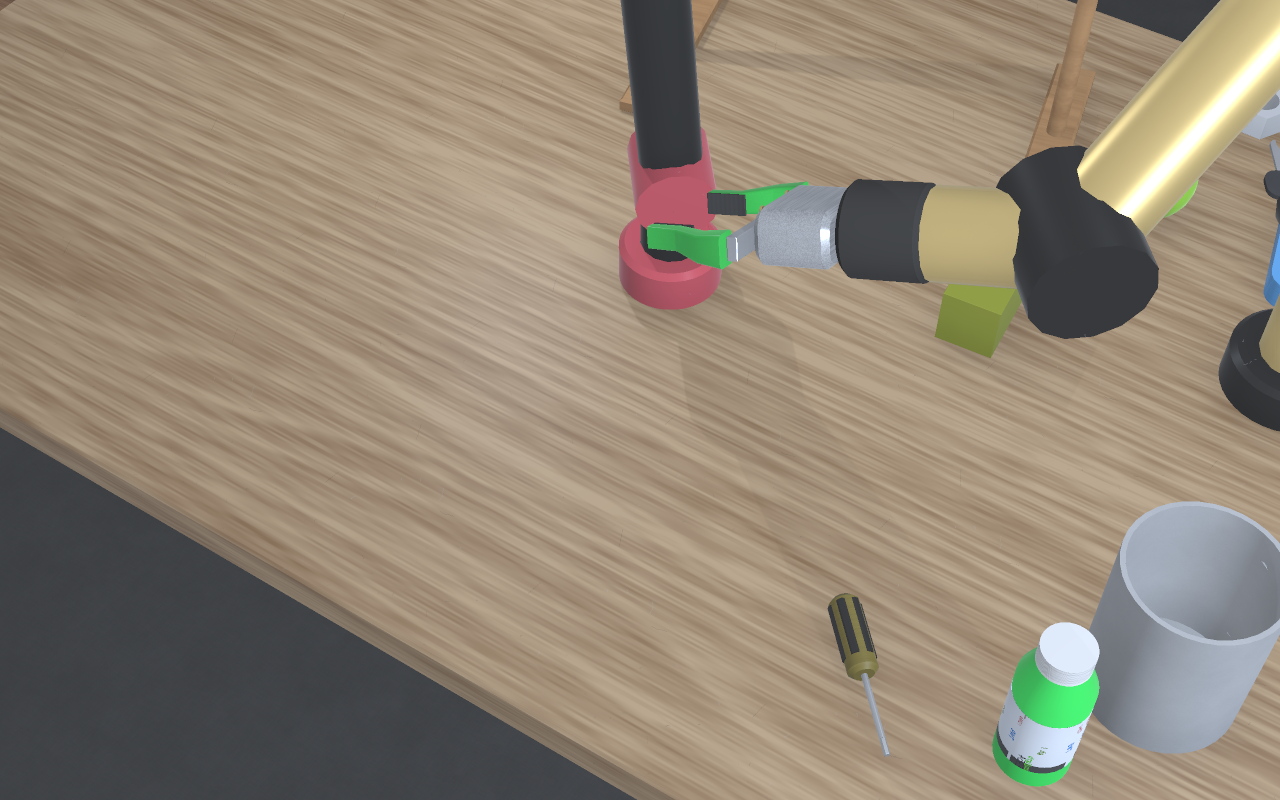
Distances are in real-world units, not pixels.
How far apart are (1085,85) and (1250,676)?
550mm

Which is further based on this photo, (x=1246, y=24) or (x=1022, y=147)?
(x=1022, y=147)

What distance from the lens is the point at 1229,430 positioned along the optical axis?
1.106m

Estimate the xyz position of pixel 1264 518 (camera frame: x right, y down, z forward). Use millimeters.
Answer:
(383, 73, 1061)

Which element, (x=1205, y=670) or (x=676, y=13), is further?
(x=676, y=13)

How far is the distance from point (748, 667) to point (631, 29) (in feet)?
1.236

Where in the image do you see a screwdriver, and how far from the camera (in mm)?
(856, 649), 977 mm

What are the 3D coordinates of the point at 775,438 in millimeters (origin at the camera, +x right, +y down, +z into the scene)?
(86, 24, 1100)

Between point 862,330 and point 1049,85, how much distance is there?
0.290m

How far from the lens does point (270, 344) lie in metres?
1.149

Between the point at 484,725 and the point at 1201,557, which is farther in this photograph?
the point at 484,725

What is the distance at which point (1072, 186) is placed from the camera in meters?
0.826

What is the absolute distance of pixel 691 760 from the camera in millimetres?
954

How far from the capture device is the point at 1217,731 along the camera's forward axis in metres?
0.950

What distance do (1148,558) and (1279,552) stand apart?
0.248 feet

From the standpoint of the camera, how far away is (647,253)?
45.52 inches

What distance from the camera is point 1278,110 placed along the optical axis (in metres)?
1.275

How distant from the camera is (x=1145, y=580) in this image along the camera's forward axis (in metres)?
0.981
